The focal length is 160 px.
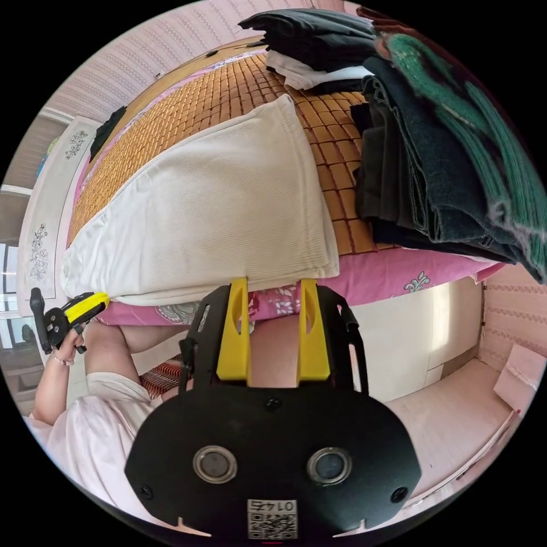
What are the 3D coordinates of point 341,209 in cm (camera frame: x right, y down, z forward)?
(8.7, -9.3, 18.6)

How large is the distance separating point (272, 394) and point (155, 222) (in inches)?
12.40

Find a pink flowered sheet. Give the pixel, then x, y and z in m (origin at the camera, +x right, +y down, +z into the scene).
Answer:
(399, 268), at (0.174, -0.017, 0.182)

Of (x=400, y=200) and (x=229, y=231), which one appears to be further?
(x=229, y=231)

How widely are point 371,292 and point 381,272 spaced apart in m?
0.034

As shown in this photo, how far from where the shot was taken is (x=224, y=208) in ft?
0.640

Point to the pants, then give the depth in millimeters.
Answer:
(216,211), 198 millimeters

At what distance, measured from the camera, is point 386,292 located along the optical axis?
0.676ft

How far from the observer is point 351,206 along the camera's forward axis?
183 millimetres

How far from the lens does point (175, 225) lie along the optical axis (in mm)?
215

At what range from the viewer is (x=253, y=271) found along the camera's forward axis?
0.185m

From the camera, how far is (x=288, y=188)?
17.0cm

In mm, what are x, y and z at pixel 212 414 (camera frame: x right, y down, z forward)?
(-21, 46, 40)

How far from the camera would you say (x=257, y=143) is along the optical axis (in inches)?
7.06

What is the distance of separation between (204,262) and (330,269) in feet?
0.528

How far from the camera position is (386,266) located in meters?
0.184

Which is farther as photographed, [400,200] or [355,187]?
[355,187]

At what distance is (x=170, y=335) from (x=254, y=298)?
2.736 feet
